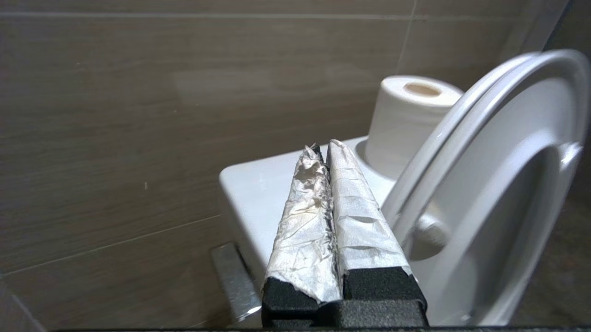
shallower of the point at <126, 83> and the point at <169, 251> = the point at <126, 83>
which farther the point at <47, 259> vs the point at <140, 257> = the point at <140, 257>
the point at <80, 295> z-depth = 20.3 inches
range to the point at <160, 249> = 21.2 inches
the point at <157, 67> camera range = 14.5 inches
